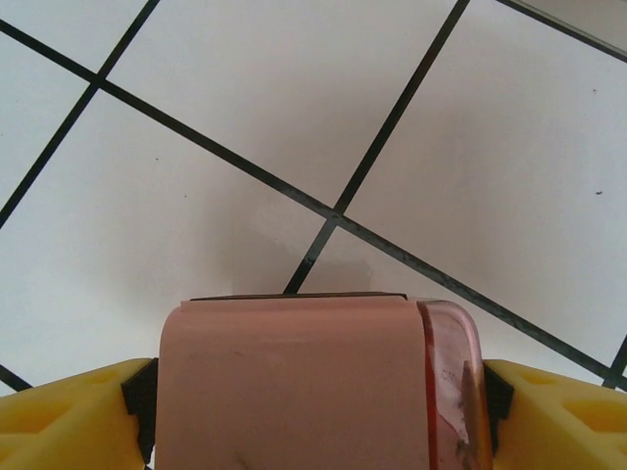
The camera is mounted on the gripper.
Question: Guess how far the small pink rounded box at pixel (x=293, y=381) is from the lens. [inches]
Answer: 2.7 in.

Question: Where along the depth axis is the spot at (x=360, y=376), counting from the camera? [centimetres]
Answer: 7.0 cm.

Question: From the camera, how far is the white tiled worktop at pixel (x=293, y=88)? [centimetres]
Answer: 13.5 cm.

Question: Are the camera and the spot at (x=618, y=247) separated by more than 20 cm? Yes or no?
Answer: No.

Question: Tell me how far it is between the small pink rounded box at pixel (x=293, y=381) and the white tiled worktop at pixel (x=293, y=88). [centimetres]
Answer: 10.2 cm.

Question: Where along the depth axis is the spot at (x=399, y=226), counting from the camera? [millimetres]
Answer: 127 mm.

